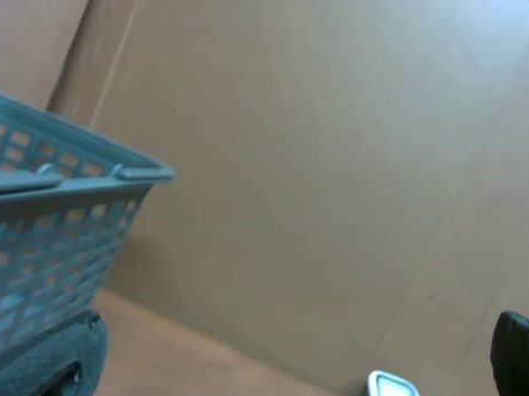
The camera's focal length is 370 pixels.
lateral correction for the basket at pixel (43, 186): 7in left
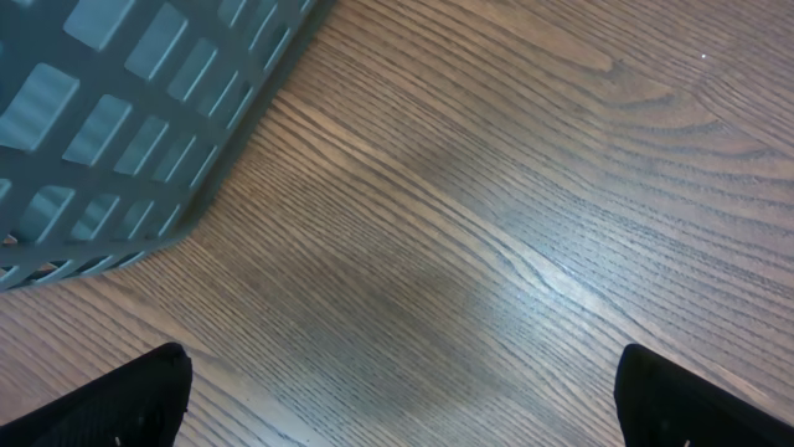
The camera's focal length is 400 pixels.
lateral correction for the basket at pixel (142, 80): 4in left
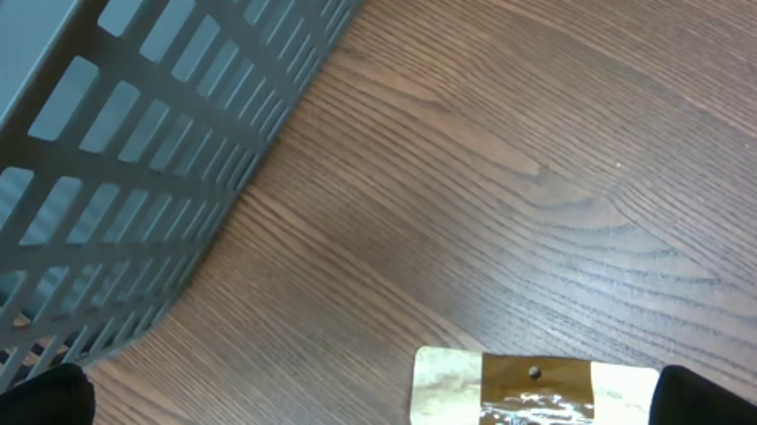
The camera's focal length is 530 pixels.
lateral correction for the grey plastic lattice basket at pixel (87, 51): 3in left
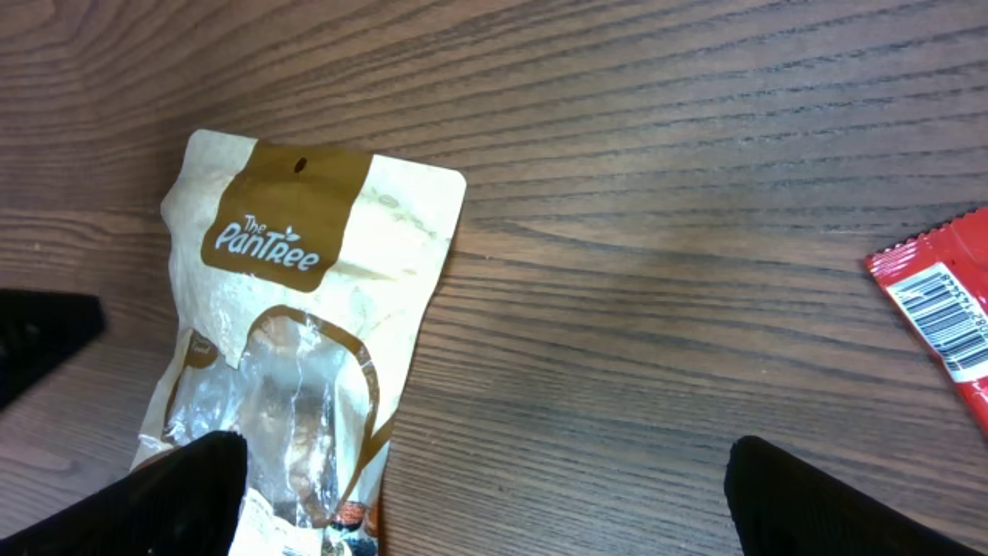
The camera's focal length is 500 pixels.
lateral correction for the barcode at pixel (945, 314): 5in right
